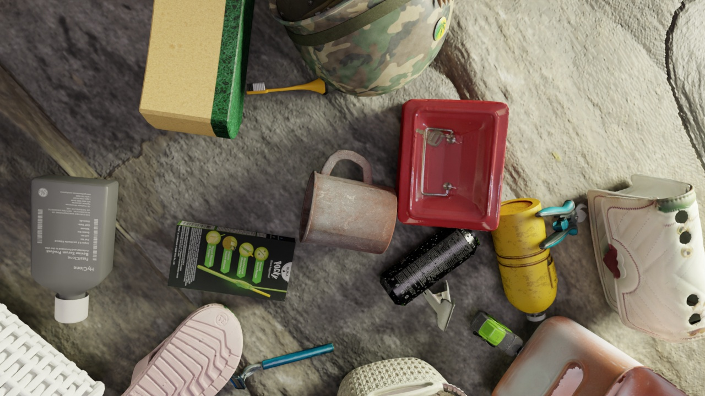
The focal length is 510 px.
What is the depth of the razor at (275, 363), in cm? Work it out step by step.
Edges: (233, 386), (333, 344)
Real span parallel to the image plane ≈ 14.7 cm
Span in the image = √((333 - 233)² + (386 - 344)²) = 108 px
Depth = focal length · real span / span in the image = 510 · 14.7 / 108 = 69.4 cm
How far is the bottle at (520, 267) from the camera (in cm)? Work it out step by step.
Edges: (512, 199), (539, 321)
Real span parallel to the image plane ≈ 16.9 cm
Span in the image = √((539 - 512)² + (321 - 199)²) = 125 px
Depth = focal length · real span / span in the image = 510 · 16.9 / 125 = 69.0 cm
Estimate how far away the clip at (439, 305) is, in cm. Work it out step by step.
Edges: (426, 290), (444, 331)
Real span parallel to the image plane ≈ 6.2 cm
Span in the image = √((444 - 426)² + (331 - 290)²) = 45 px
Depth = focal length · real span / span in the image = 510 · 6.2 / 45 = 70.3 cm
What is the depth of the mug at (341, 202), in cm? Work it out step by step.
Edges: (347, 150), (347, 249)
Real span parallel to the image plane ≈ 12.3 cm
Span in the image = 249 - 150 = 99 px
Depth = focal length · real span / span in the image = 510 · 12.3 / 99 = 63.4 cm
